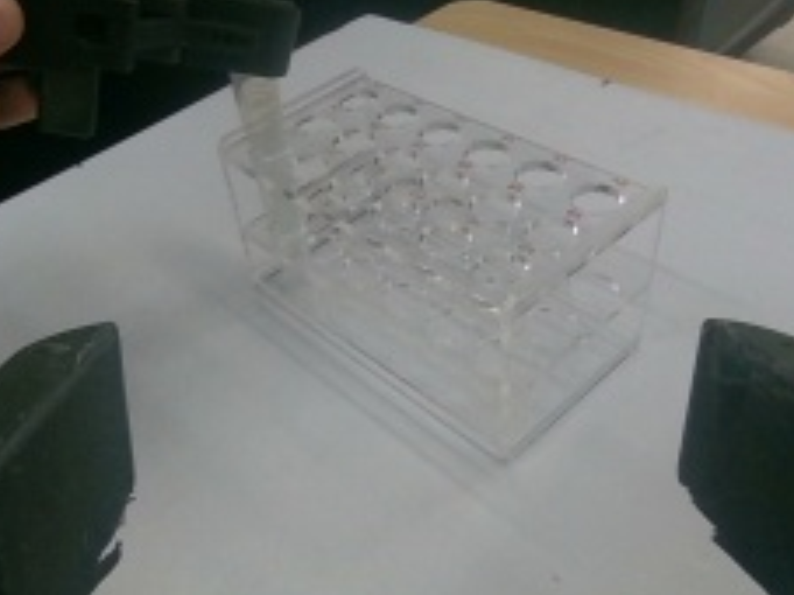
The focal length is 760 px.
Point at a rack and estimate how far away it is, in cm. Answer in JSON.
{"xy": [452, 271], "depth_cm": 24.0}
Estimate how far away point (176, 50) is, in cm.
23.8
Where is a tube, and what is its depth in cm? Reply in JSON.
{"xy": [260, 120], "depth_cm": 28.4}
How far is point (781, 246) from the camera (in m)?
0.331
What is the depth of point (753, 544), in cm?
9.0
